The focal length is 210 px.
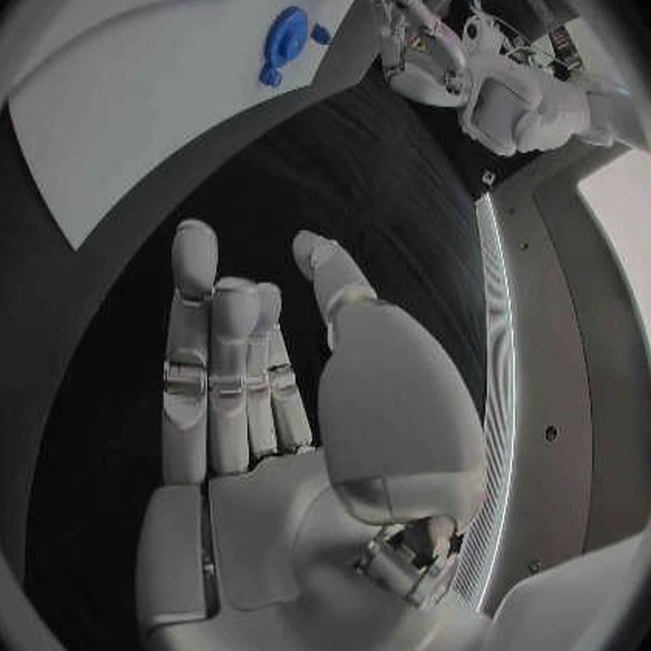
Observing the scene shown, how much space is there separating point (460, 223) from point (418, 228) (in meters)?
0.845

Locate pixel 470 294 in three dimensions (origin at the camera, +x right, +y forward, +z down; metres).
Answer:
(1.050, 1.302, -0.181)

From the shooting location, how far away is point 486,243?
6.100 feet

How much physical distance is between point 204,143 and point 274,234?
1.580ft

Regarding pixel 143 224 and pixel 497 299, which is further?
pixel 497 299

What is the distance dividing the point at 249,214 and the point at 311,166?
38.0cm

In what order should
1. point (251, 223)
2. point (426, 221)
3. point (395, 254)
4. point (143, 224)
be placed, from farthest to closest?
point (426, 221)
point (395, 254)
point (251, 223)
point (143, 224)

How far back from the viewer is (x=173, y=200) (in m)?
0.187

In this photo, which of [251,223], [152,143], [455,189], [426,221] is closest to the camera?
[152,143]

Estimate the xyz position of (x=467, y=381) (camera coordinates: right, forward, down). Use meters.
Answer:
(0.786, 0.989, 0.241)

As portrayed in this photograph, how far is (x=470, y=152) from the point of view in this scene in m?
1.921

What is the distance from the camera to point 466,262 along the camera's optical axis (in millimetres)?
1412

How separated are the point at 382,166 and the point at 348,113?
0.386 meters

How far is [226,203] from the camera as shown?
1.922 feet

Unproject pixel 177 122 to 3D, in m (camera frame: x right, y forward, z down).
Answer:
(-0.122, 0.116, -0.138)

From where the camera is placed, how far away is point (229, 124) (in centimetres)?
19.1

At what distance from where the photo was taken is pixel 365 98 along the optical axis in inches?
52.07

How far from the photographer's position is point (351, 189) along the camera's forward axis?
2.974 ft

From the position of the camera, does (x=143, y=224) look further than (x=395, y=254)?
No

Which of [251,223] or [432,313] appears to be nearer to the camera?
[251,223]

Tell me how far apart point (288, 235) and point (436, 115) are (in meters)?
2.597

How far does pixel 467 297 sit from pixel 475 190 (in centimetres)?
194.4

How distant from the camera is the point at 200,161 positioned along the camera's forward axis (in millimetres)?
189
